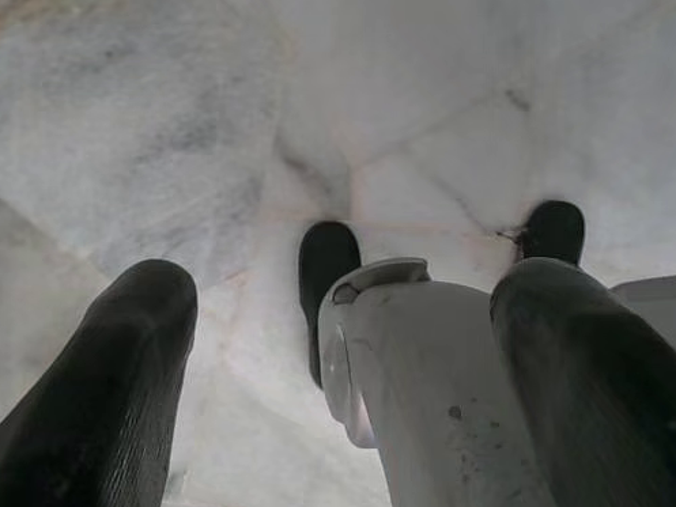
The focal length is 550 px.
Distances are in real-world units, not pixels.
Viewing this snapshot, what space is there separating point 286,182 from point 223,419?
292 millimetres

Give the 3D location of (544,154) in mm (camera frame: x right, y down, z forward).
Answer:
(241, -116, 654)

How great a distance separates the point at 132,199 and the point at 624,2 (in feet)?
1.925

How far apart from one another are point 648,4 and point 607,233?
256 mm

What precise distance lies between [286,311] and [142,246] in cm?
18.0

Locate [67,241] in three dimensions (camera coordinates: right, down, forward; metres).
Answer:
(-0.305, -0.014, 0.600)

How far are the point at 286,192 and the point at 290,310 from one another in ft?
0.448

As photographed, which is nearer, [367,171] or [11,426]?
[11,426]

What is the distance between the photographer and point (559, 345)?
0.081m

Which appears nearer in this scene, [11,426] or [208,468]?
[11,426]

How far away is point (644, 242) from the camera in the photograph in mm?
680

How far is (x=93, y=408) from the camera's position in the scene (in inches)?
2.37

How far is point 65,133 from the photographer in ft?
1.903

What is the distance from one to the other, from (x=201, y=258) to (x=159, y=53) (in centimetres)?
22.6

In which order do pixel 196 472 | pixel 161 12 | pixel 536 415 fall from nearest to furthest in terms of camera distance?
1. pixel 536 415
2. pixel 161 12
3. pixel 196 472

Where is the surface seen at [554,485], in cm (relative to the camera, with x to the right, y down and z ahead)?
(3.3, 3.6, 8.4)

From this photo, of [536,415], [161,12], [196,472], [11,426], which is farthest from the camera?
[196,472]

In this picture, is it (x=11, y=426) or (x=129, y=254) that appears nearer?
(x=11, y=426)

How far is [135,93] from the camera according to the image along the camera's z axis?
1.903 feet

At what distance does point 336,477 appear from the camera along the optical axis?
67.3 centimetres

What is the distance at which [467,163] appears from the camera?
0.622m

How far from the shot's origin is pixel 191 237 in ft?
2.007

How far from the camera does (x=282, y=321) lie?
63.6 centimetres
